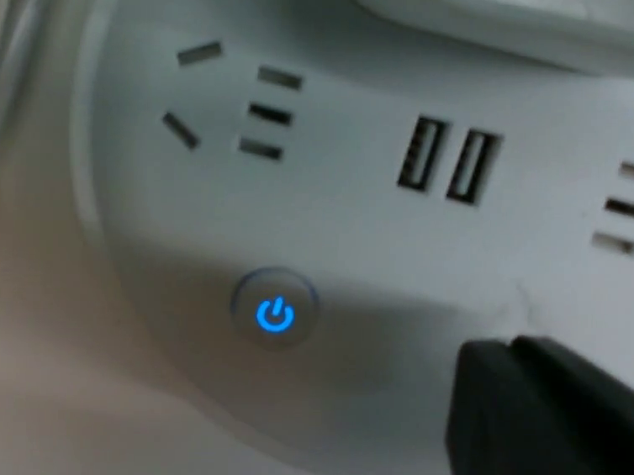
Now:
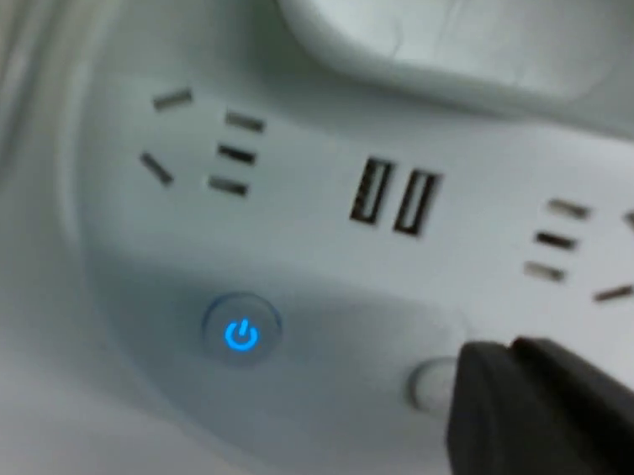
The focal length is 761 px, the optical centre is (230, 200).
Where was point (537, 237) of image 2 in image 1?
[607, 204]
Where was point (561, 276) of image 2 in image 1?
[633, 248]
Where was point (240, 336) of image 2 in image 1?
[273, 316]
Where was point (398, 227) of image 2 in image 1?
[451, 194]
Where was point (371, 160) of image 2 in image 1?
[421, 119]
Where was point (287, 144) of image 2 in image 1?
[328, 102]
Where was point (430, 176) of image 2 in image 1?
[487, 138]
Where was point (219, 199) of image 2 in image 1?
[251, 164]
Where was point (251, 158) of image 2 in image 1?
[287, 118]
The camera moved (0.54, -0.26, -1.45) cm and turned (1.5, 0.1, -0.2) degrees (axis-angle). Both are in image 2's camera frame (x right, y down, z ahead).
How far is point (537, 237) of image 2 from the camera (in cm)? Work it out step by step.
Match in image 1: (607, 204)
Lens distortion: small
With the camera's turn undone = (607, 204) rotated by (-1.5, -0.1, 0.2) degrees = (605, 225)
Shift in x = 605 − 537 = 68 px
Pixels from centre = 605 − 230 = 375 px
Depth = (focal length × move right − pixels from centre × move ahead) / shift = (761 × 0.54 − 375 × (-1.45)) / 68 = (410.94 − (-543.75)) / 68 = 954.69 / 68 = 14.0 cm
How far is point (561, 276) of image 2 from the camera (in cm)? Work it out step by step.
Match in image 1: (633, 248)
Lens distortion: small
With the camera's turn undone = (633, 248) rotated by (-1.5, -0.1, 0.2) degrees = (632, 269)
Shift in x = 632 − 561 = 71 px
Pixels from centre = 632 − 230 = 402 px
Depth = (focal length × move right − pixels from centre × move ahead) / shift = (761 × 0.54 − 402 × (-1.45)) / 71 = (410.94 − (-582.9)) / 71 = 993.84 / 71 = 14.0 cm
